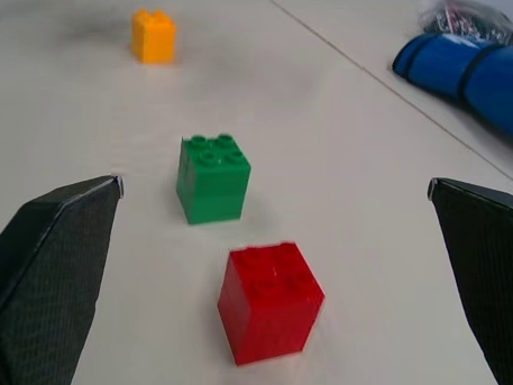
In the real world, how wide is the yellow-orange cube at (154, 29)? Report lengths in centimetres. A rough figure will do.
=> 4cm
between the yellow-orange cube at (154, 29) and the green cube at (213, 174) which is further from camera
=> the yellow-orange cube
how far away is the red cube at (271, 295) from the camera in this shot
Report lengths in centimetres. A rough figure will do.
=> 17cm
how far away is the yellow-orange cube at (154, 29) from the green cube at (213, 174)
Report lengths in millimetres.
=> 206mm
